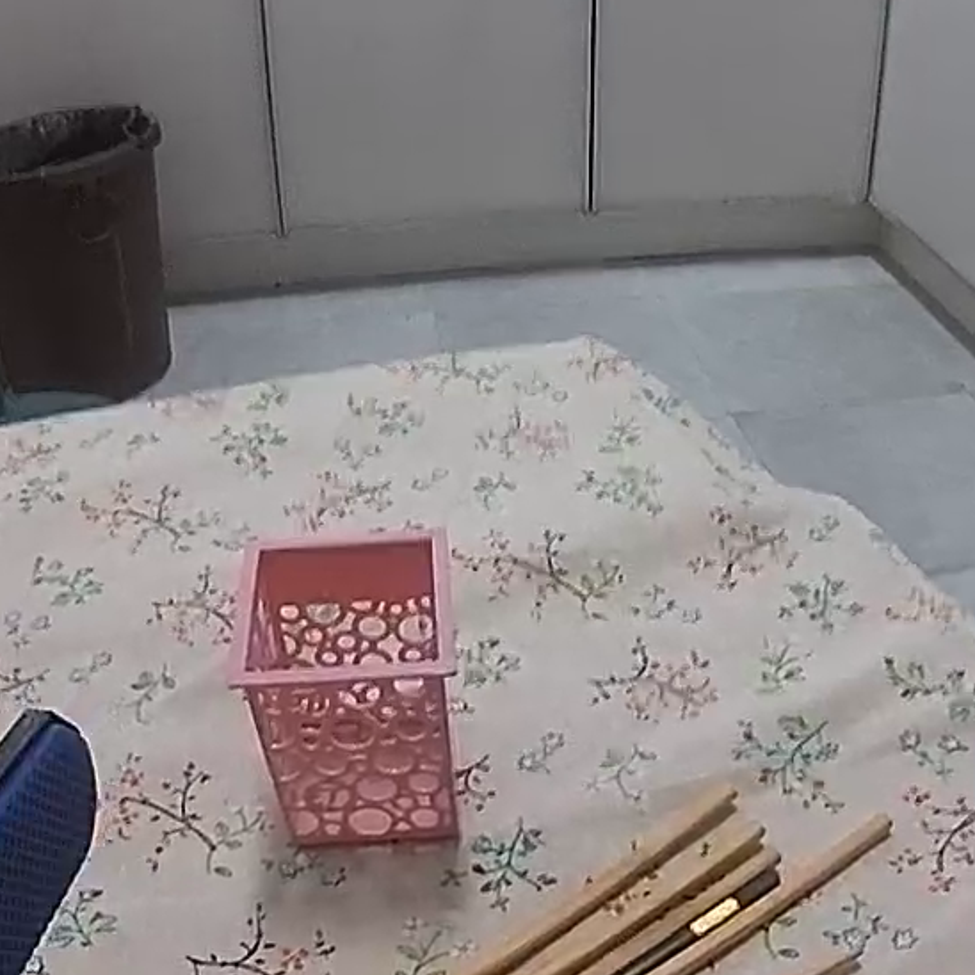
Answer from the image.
In the frame, is the dark bin @ (x=63, y=253) to the right or to the left of the pink perforated holder @ (x=347, y=707)? Answer: Left
Compared with 4 cm, is the pink perforated holder @ (x=347, y=707) narrower? Answer: No
If the gripper picked up the dark bin @ (x=63, y=253), would it bring it closer to the camera or farther from the camera to place it at the pink perforated holder @ (x=347, y=707)? Answer: Closer
